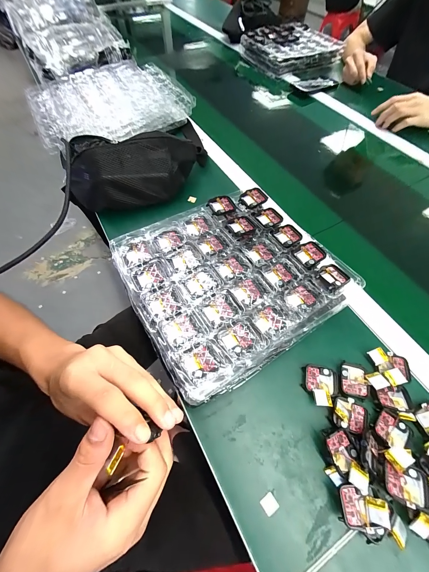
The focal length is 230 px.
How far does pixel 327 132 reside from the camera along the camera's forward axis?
915 millimetres

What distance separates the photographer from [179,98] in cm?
58.9

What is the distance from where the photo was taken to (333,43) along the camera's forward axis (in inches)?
31.59

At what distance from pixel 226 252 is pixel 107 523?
1.027ft

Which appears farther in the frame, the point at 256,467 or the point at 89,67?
the point at 89,67

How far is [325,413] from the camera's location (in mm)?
306

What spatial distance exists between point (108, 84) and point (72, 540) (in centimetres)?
80.7

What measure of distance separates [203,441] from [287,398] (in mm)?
123

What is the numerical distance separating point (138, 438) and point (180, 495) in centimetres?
37.8

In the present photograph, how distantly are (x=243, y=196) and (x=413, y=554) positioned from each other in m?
0.507

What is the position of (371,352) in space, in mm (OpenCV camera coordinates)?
(222, 94, 331)

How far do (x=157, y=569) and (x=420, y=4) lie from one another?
1.610 meters

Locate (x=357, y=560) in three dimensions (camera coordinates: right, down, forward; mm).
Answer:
(148, 284, 242)

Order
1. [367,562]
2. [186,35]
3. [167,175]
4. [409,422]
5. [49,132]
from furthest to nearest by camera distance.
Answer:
[186,35] > [49,132] > [167,175] > [409,422] > [367,562]

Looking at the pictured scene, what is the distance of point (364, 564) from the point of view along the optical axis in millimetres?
241

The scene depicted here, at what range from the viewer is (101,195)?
0.439 metres

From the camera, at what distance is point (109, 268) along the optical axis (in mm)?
1246

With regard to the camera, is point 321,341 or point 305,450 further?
point 321,341

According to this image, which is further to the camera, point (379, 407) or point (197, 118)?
point (197, 118)

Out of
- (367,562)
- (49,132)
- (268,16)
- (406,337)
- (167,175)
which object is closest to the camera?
(367,562)

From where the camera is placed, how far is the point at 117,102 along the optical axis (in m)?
0.550

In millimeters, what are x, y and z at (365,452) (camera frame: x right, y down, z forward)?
(169, 187, 262)

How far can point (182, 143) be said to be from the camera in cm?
48.5
